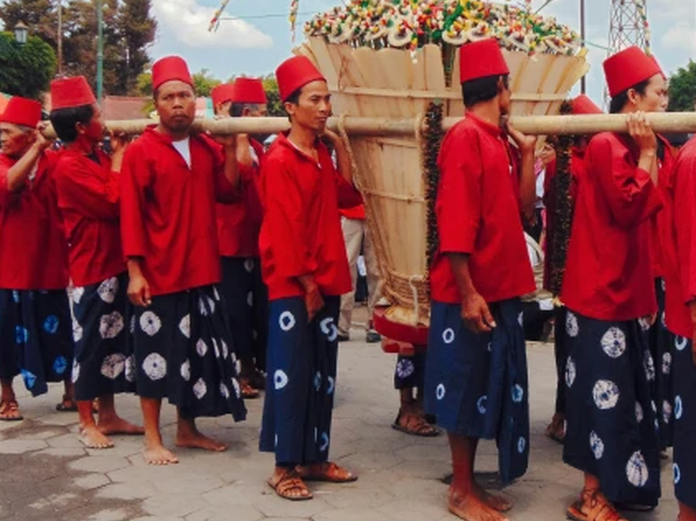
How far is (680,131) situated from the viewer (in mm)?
3915

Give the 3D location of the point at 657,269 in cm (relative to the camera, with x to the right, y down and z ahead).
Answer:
(140, 4, 444)

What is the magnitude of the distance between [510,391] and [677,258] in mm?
1001

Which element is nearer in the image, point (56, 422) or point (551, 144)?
point (551, 144)

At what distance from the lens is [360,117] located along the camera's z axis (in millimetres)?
4769

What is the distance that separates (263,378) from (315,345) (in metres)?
2.16

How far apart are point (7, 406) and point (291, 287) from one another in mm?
2522

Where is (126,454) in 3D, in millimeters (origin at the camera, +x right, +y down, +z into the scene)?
(-1169, 1026, 5514)

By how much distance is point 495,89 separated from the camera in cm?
418

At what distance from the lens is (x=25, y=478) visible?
5106mm

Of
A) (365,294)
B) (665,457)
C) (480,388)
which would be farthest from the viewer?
(365,294)

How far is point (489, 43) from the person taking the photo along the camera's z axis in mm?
4158

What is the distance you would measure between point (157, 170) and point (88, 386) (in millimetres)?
1347

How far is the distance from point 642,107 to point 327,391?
77.7 inches

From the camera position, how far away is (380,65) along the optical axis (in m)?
4.57

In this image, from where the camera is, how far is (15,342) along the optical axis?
618 cm

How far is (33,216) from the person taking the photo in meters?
6.04

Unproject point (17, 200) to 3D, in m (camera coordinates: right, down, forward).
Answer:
(-1.89, -0.35, 5.96)

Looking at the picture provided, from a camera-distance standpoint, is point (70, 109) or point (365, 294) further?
point (365, 294)

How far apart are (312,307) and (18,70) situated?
3645cm

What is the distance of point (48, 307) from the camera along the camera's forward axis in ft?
20.4

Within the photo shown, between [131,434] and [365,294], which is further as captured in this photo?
[365,294]

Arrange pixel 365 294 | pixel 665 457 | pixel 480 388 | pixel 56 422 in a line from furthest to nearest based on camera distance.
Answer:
pixel 365 294, pixel 56 422, pixel 665 457, pixel 480 388
